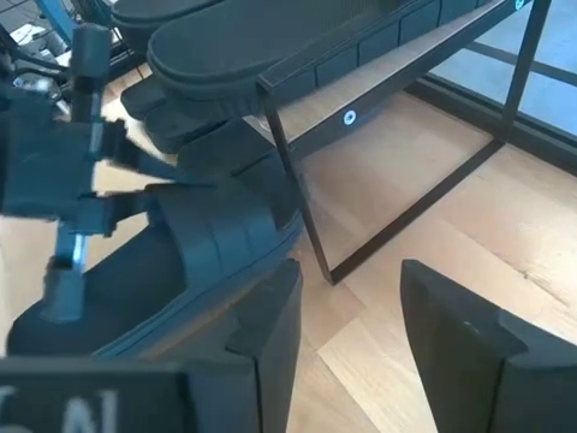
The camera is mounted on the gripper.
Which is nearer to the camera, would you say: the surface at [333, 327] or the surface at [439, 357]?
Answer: The surface at [439, 357]
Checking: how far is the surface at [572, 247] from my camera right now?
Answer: ~26.4 cm
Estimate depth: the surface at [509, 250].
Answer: ~27.6 cm
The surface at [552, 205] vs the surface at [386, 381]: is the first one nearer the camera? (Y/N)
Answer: N
